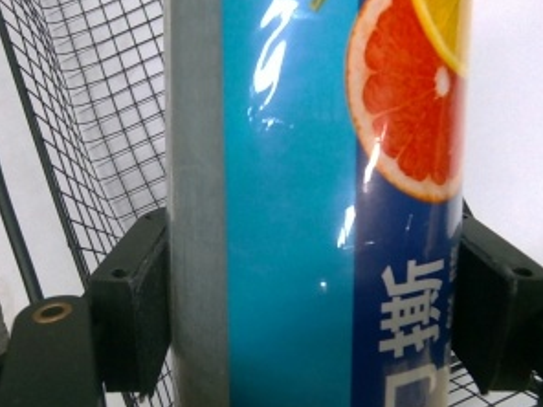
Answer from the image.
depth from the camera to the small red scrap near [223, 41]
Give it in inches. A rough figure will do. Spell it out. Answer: not in the image
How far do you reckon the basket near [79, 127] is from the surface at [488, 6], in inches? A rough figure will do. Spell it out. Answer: eleven inches
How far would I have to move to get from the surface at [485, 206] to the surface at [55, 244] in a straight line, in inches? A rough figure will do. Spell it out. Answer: ten inches
